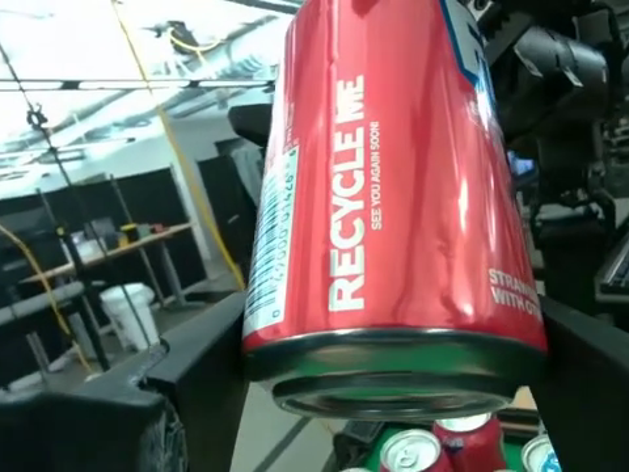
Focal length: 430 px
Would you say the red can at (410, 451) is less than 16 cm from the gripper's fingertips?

No.

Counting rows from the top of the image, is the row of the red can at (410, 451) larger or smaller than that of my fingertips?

Larger.

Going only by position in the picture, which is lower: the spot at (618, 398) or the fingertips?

The spot at (618, 398).

